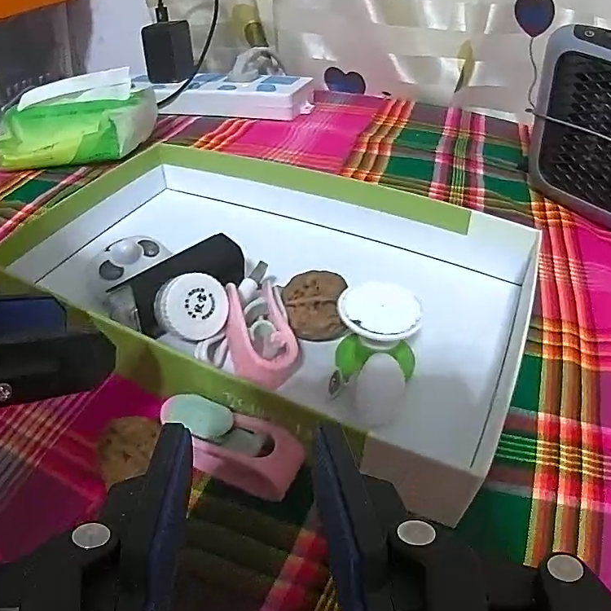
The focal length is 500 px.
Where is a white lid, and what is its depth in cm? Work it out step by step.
Position in the image: (379, 312)
Endpoints: (338, 312), (421, 312)
Size in the image = 421 - 338 = 83 px
Physical size: about 3.1 cm
Depth = focal length * physical size / size in the image = 500 * 3.1 / 83 = 18.7 cm
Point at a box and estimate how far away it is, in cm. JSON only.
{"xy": [469, 264], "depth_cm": 24.4}
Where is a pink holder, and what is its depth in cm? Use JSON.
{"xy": [265, 477], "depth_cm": 15.1}
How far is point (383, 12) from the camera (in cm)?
42.3
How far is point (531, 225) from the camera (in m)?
0.286
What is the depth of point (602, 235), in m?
0.277
